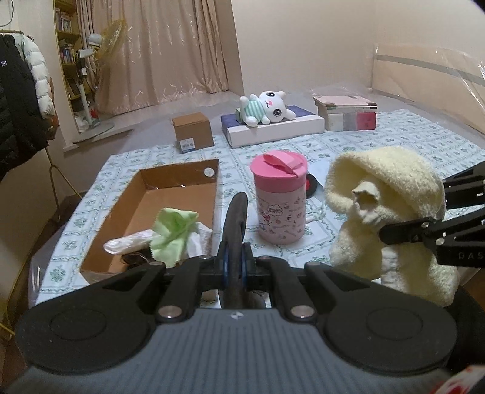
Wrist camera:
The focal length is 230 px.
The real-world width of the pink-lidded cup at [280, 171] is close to 3.1 inches.
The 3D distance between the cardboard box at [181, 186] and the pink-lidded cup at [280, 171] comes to 12.7 inches.
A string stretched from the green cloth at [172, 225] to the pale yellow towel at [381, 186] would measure 11.1 inches.
